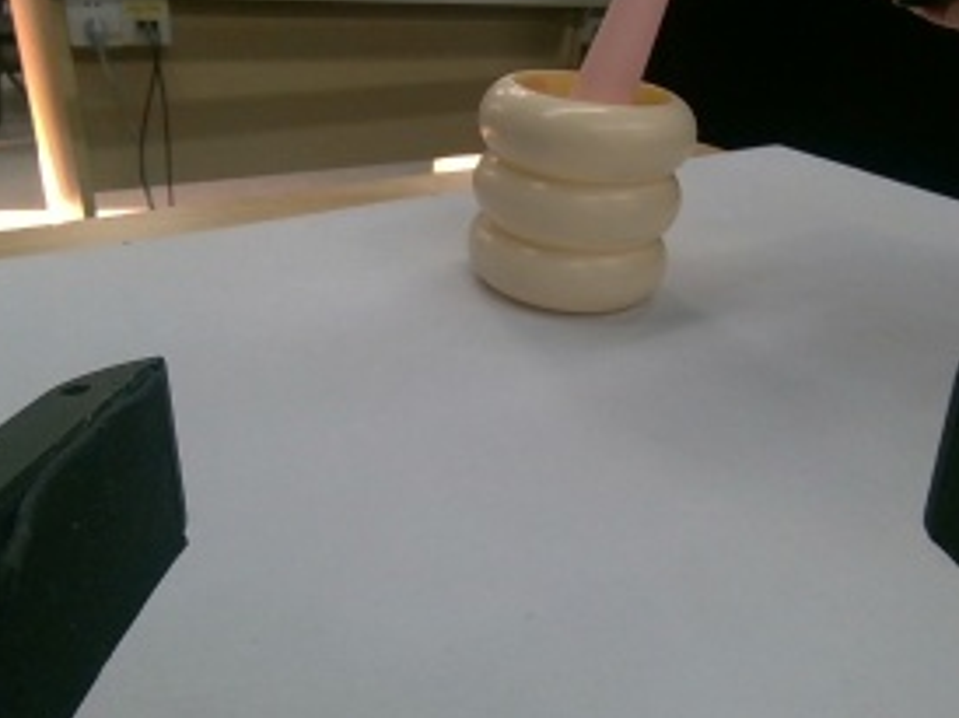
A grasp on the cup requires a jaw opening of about 9.9cm.
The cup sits 34.1cm from the camera.
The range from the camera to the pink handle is 34.6cm.
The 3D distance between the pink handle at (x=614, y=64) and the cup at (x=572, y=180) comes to 5.8cm.
